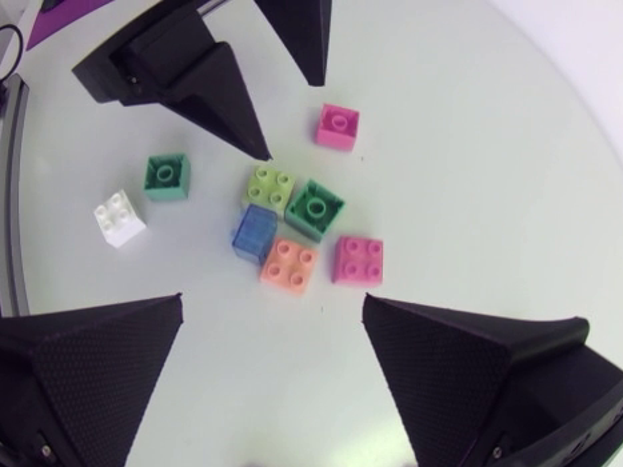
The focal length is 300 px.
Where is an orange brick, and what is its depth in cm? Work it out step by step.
Pixel: (286, 264)
Edge pixels: (267, 257), (311, 274)
Apparent size = sqrt((311 - 267)^2 + (274 - 257)^2) = 47 px
Real size ≈ 3.1 cm
Depth = focal length * real size / apparent size = 300 * 3.1 / 47 = 19.8 cm
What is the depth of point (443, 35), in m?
0.325
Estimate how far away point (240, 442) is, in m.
0.173
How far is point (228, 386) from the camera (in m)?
0.188
